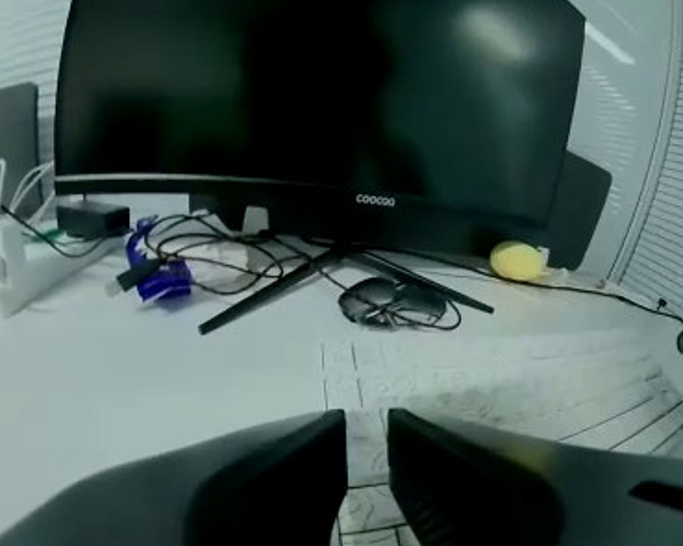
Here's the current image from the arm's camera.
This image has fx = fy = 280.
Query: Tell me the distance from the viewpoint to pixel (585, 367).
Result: Approximately 0.238 m
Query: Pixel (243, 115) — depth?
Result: Approximately 0.220 m
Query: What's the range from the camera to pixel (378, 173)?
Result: Approximately 0.270 m
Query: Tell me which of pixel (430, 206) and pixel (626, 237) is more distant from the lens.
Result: Pixel (626, 237)
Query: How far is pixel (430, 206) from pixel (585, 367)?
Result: Approximately 0.261 m
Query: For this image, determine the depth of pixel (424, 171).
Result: Approximately 0.283 m
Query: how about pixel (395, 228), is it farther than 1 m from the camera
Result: No
